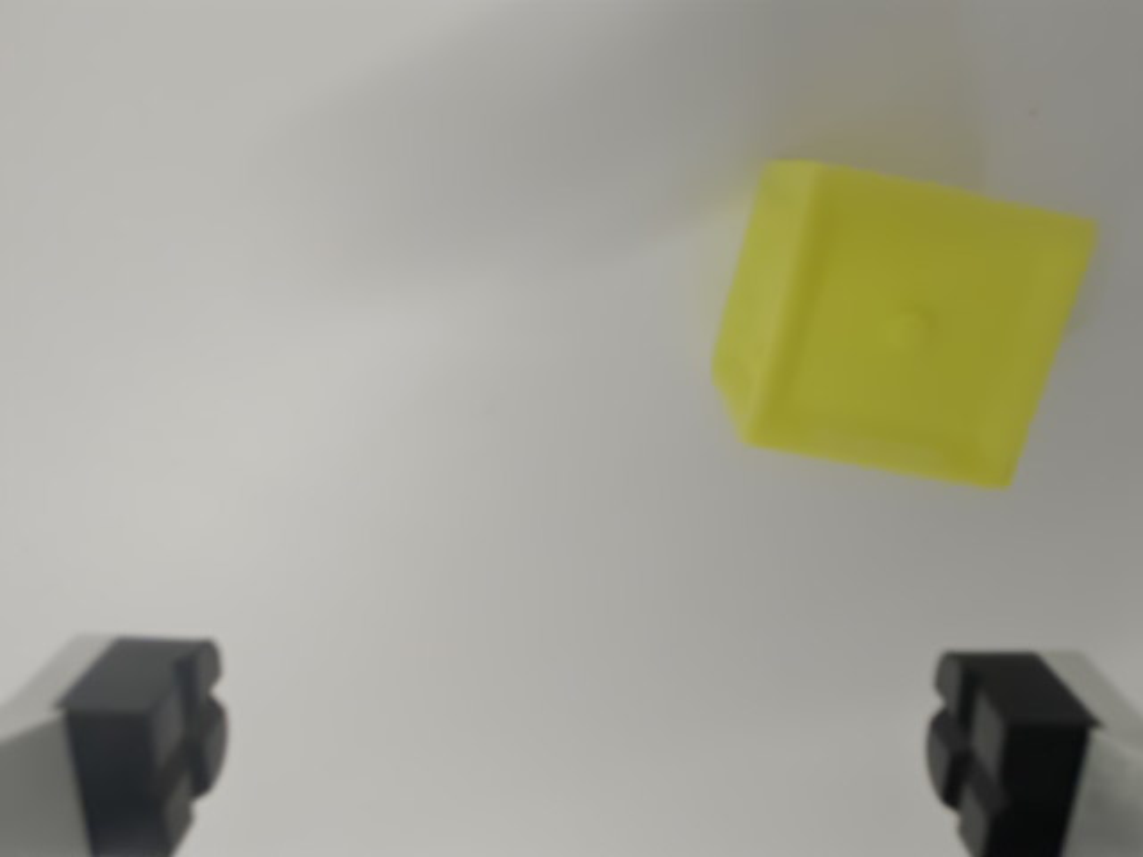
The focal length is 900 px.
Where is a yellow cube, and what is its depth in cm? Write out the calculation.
Location: (899, 307)
Edge pixels: (867, 465), (930, 185)
Size in the image = √((930 − 867)² + (465 − 185)²) = 287 px
Physical size ≈ 5.4 cm
Distance = focal length × physical size ÷ size in the image = 900 × 5.4 ÷ 287 = 16.9 cm
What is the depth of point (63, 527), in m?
0.24
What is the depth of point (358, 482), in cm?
23.5
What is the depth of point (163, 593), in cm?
24.5
